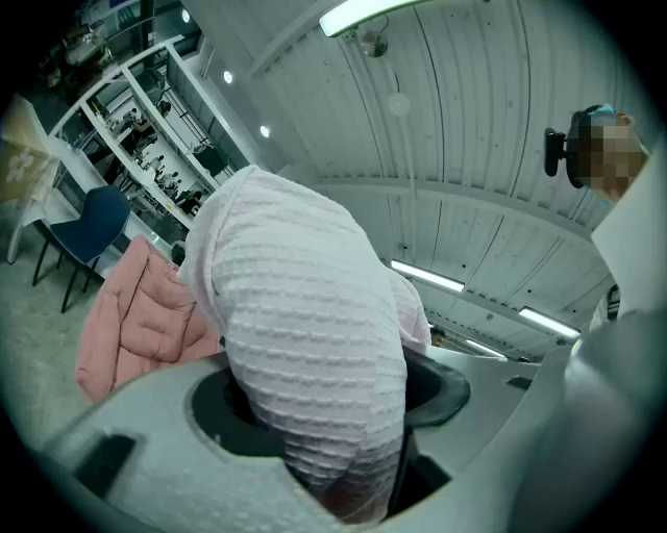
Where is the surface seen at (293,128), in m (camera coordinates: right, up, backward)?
(-0.567, 1.918, -1.770)

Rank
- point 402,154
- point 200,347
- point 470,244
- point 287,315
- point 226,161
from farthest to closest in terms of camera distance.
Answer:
point 470,244, point 402,154, point 226,161, point 200,347, point 287,315

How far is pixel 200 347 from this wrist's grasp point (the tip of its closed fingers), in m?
0.917

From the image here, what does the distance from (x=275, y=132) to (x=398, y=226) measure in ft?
7.329

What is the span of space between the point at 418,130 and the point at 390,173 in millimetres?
603

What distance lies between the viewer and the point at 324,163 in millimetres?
2101

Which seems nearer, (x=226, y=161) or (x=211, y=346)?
(x=211, y=346)

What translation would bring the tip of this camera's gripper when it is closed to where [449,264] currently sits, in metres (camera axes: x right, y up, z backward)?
(1.850, 0.045, -2.082)

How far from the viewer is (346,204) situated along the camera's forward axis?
261.6 cm

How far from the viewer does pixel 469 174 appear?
1.070m

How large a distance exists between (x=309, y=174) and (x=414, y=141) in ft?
5.273

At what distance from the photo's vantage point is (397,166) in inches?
59.27

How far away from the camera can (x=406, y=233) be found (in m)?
2.281

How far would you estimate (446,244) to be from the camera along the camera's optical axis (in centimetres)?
193.9

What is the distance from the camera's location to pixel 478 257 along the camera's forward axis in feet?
5.586

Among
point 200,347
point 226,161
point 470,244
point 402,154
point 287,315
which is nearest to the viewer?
point 287,315

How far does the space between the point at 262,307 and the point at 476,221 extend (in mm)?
2157

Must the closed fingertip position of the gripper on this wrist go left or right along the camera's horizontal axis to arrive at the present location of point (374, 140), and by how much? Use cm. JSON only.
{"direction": "right", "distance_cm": 42.9}

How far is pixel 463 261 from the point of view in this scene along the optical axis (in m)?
1.955

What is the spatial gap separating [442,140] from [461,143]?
167mm

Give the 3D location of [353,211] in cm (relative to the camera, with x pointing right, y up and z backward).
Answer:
(35.1, 92.1, -265.6)

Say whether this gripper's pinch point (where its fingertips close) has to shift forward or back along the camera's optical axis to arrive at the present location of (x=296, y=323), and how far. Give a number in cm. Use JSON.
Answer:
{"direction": "back", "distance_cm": 4.8}

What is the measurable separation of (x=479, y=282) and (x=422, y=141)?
2283 millimetres

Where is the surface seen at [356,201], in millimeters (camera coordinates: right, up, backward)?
(371, 1010, -2399)

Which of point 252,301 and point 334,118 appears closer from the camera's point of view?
point 252,301

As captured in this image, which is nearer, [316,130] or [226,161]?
[226,161]

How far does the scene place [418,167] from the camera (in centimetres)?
136.6
